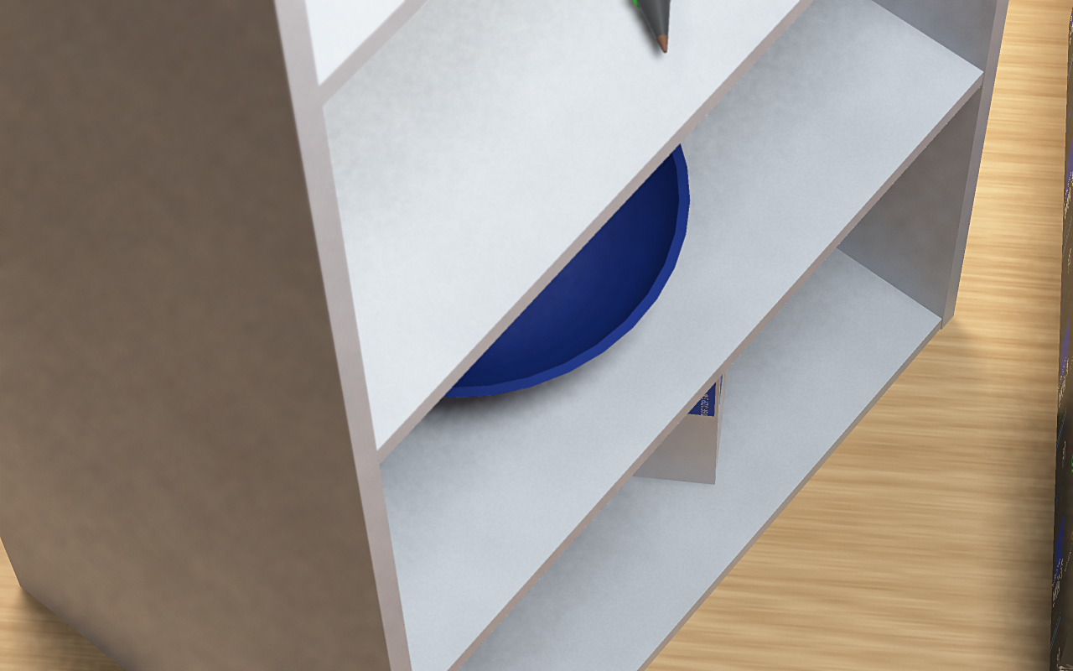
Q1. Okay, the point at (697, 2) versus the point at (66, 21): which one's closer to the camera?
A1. The point at (66, 21).

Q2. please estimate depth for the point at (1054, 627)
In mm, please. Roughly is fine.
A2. 1006 millimeters.

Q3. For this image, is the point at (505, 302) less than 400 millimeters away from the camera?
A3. No.

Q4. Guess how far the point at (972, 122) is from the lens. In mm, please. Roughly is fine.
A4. 961 millimeters.

